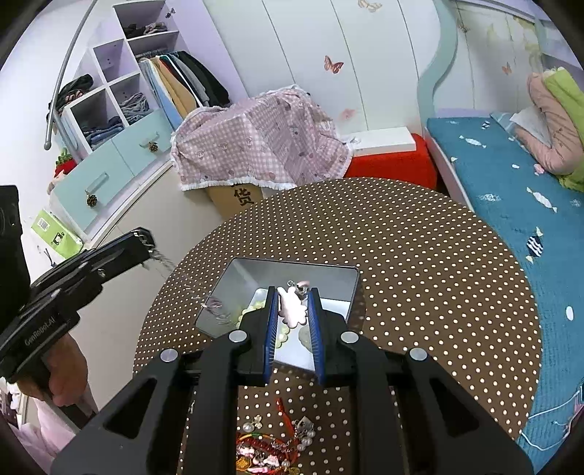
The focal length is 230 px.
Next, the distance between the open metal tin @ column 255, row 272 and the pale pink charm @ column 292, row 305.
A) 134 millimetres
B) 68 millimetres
A)

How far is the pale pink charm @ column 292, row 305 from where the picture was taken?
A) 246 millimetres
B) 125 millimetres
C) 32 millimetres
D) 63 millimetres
B)

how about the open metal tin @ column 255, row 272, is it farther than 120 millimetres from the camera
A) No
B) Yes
B)

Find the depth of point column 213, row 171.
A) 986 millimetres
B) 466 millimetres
A)

